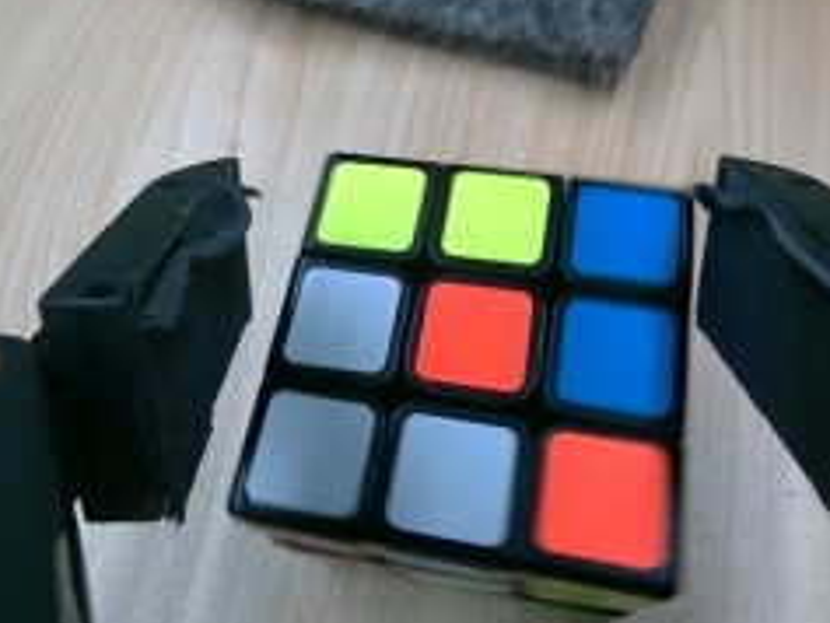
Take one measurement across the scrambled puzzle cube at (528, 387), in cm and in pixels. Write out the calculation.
Real span ≈ 5.7 cm
Edges: (267, 359), (682, 404)
Apparent span = √((682 − 267)² + (404 − 359)²) = 417 px
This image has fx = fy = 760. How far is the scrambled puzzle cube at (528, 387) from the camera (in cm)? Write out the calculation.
Distance from the camera = focal length × real span ÷ apparent span = 760 × 5.7 ÷ 417 = 10.4 cm
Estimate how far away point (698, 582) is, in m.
0.134
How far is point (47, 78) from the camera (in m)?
0.212
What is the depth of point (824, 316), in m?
0.076
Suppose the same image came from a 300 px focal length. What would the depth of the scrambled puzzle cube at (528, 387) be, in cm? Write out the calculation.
Distance from the camera = focal length × real span ÷ apparent span = 300 × 5.7 ÷ 417 = 4.1 cm
